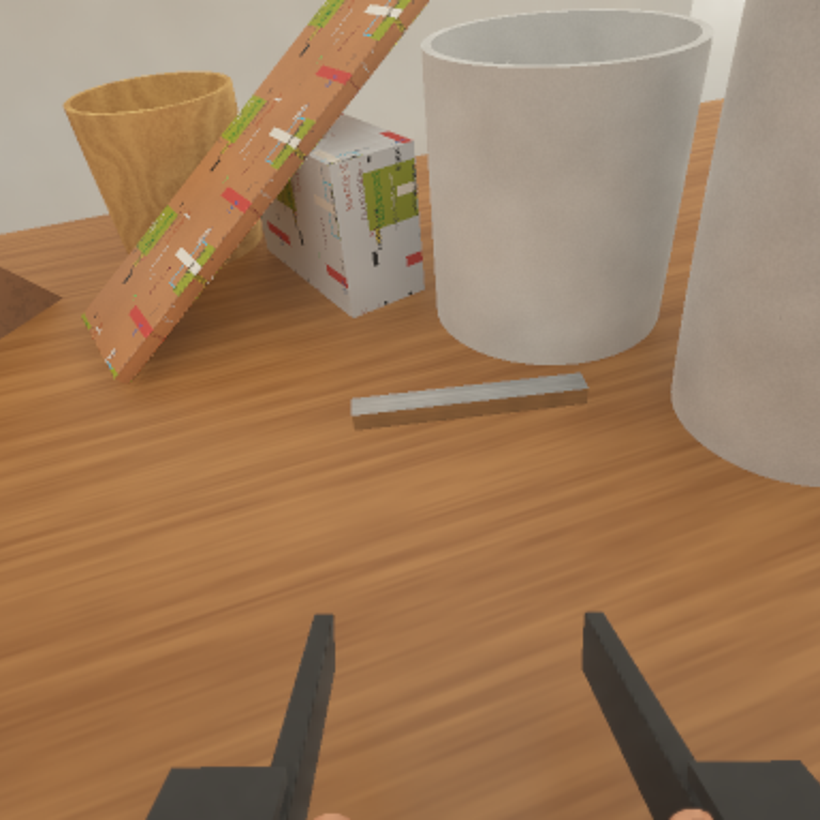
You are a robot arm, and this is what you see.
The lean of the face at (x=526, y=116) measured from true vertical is 0°.
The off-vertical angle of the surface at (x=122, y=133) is 1°.
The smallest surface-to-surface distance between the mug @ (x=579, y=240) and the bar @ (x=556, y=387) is 1.3 cm.
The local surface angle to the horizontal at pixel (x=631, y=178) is 90°.
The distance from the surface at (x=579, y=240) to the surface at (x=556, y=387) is 4.5 cm.
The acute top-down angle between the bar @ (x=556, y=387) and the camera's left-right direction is 5°.
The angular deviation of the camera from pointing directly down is 50°.
